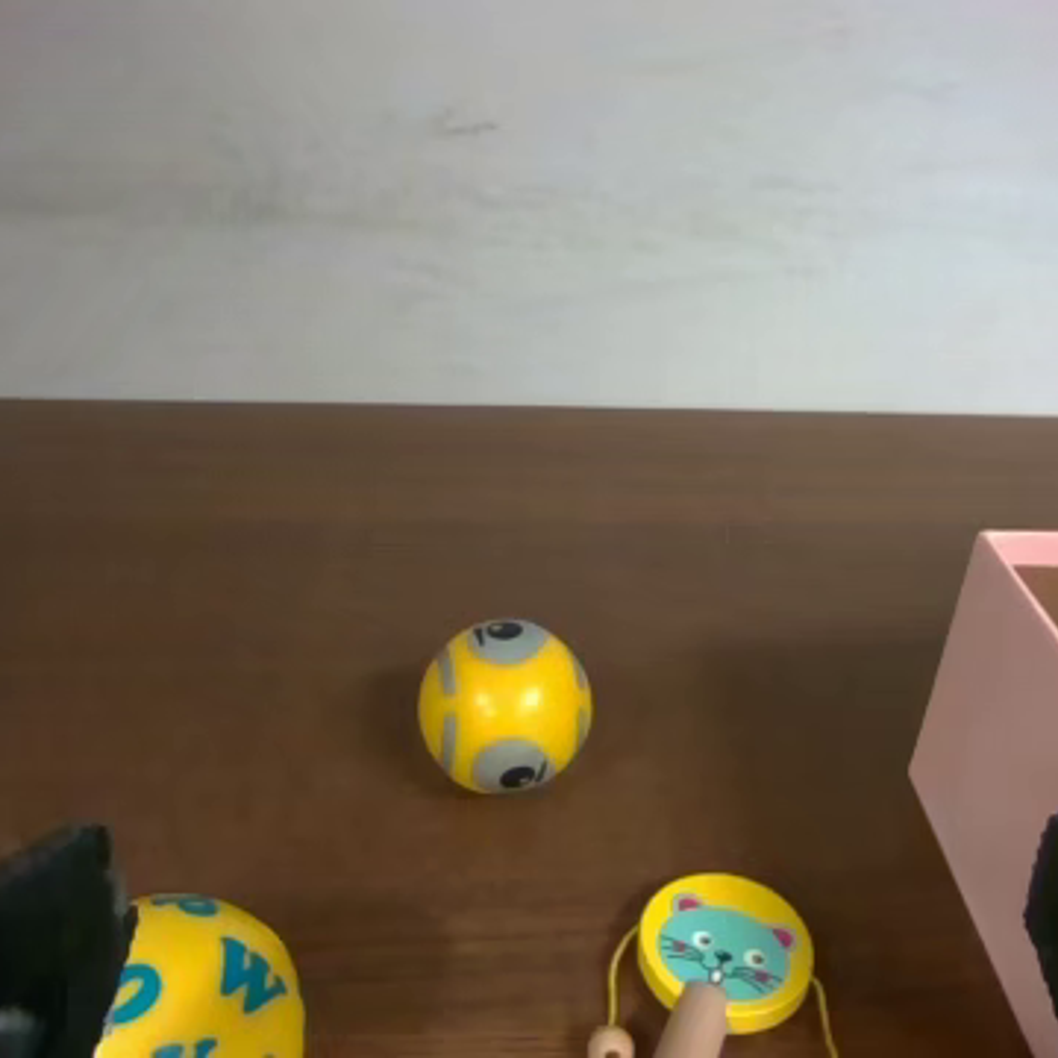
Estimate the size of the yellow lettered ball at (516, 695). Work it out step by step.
True size ≈ 5.7 cm
Endpoints: (443, 769), (565, 646)
Apparent size = √((565 − 443)² + (769 − 646)²) = 173 px
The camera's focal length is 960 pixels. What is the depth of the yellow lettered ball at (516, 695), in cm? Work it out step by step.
Distance from the camera = focal length × true size / apparent size = 960 × 5.7 / 173 = 31.6 cm
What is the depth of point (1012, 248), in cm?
58.9
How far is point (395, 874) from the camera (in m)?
0.301
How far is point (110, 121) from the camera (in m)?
0.527
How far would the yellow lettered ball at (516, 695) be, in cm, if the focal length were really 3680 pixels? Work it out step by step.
Distance from the camera = focal length × true size / apparent size = 3680 × 5.7 / 173 = 121.2 cm
